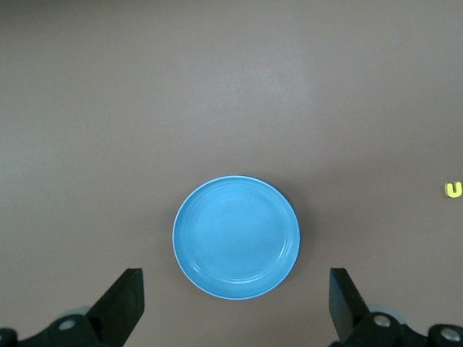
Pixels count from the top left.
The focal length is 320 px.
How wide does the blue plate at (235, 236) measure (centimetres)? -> About 19.8 centimetres, judging by the image.
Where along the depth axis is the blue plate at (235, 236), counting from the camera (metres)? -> The blue plate at (235, 236) sits about 0.509 metres away.
